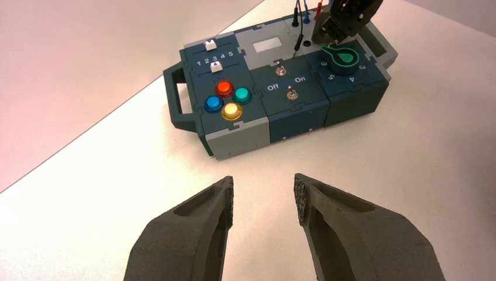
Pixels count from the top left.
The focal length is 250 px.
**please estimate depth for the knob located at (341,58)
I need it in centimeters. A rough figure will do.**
Looks like 40 centimeters.

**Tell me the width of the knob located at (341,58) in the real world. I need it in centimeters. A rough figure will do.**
Close to 5 centimeters.

